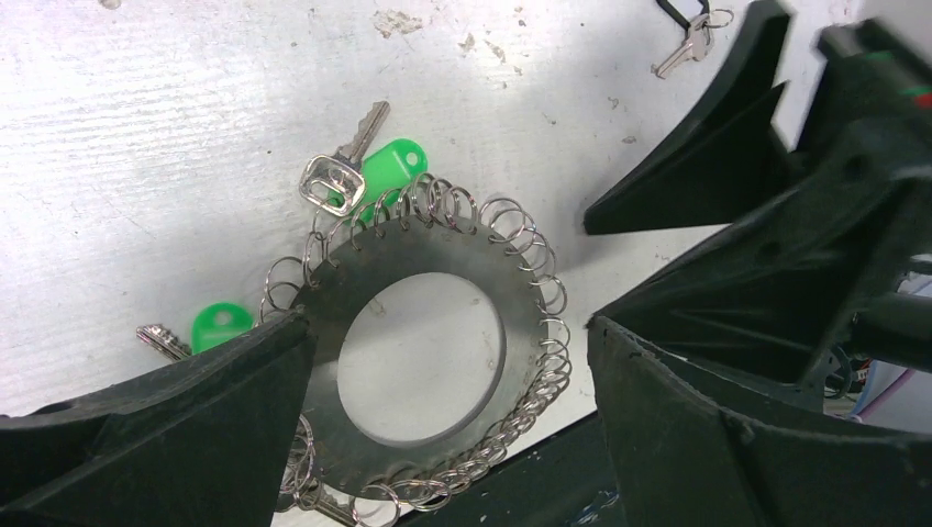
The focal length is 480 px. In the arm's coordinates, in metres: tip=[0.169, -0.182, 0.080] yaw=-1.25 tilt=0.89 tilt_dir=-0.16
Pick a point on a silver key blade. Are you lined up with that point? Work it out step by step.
Silver key blade: at (354, 148)
Spot straight below the gripper: (372, 289)
Error right in the picture: about -0.007 m
Error up in the picture: about 0.060 m
Picture right, in the arm's axes = (cos(yaw), sin(yaw)) = (cos(-1.25), sin(-1.25)) = (0.315, -0.949)
Picture up, in the arm's axes = (-sin(yaw), cos(yaw)) = (0.949, 0.315)
Move = error right * picture right + error up * picture up = -0.007 * (0.315, -0.949) + 0.060 * (0.949, 0.315) = (0.055, 0.026) m
Goal = tip + move = (0.169, -0.182) + (0.055, 0.026) = (0.224, -0.156) m
Distance to move = sqrt(0.055^2 + 0.026^2) = 0.061 m
Lined up (within 0.02 m)? 0.061 >= 0.02, so no
